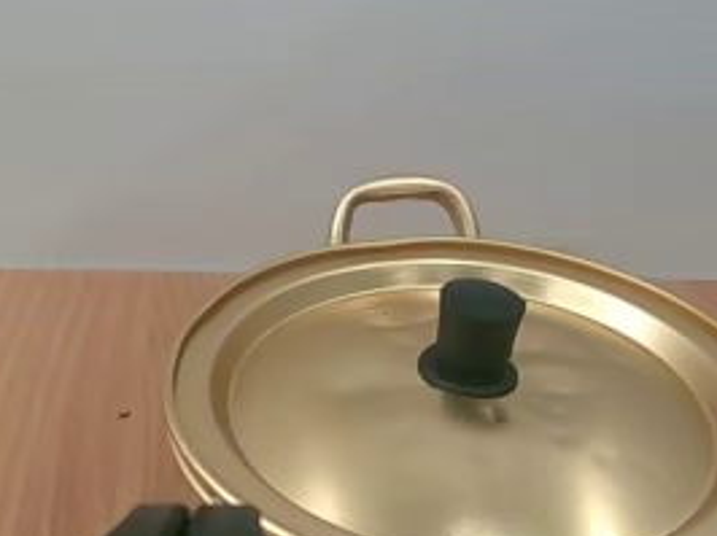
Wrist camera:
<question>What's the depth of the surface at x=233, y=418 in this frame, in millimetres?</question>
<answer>278</answer>
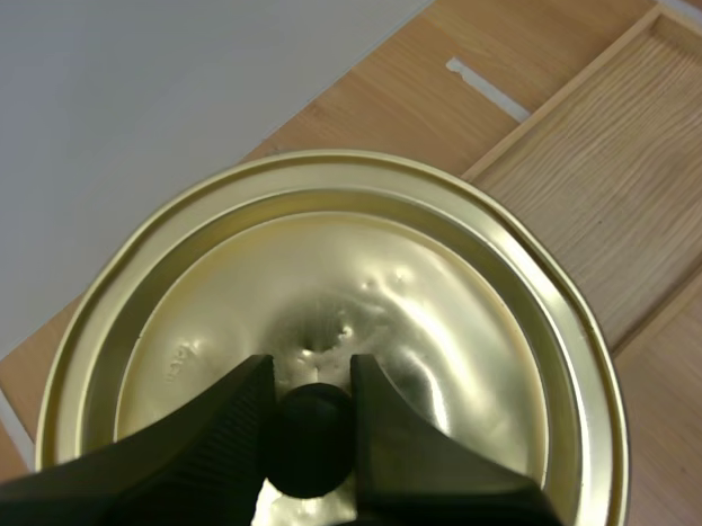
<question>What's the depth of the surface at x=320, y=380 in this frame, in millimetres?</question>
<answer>135</answer>
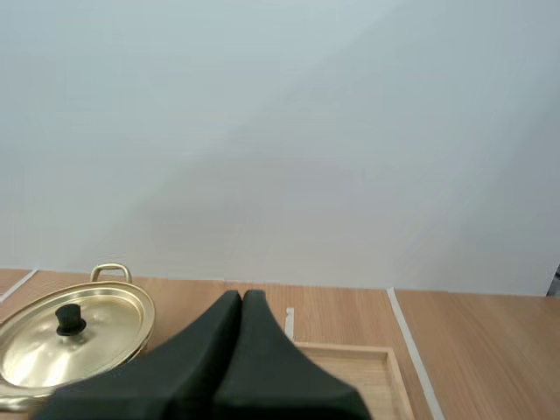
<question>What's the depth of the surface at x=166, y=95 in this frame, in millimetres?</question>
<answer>449</answer>
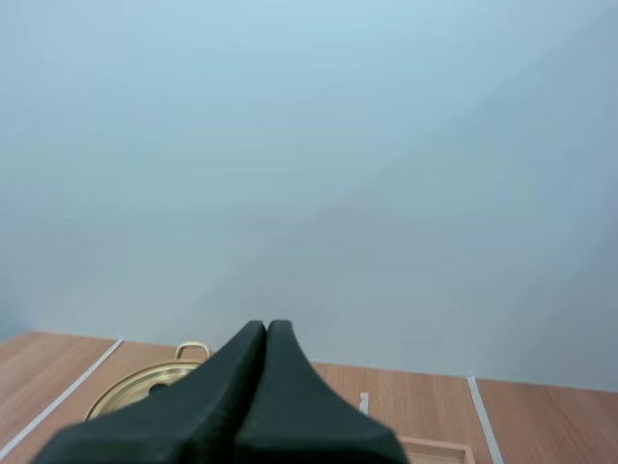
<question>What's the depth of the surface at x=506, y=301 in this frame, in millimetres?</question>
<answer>534</answer>
